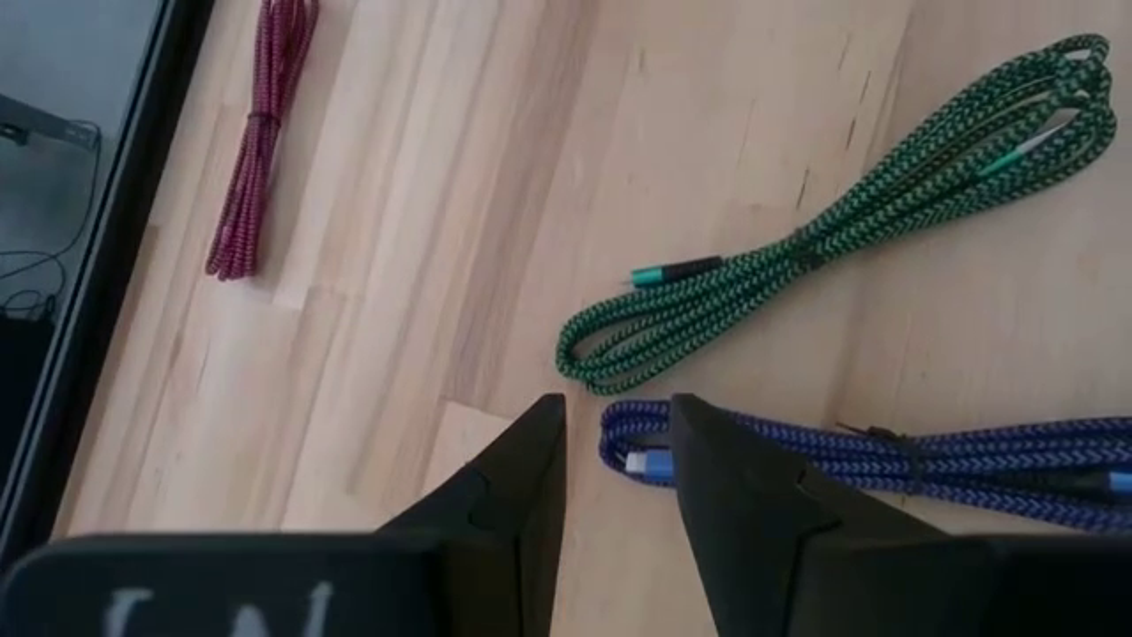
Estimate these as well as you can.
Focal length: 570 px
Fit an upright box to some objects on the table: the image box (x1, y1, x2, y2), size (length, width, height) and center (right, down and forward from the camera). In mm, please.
1. green braided cable: [555, 35, 1116, 395], [167, 31, 25], [68, -22, 169] mm

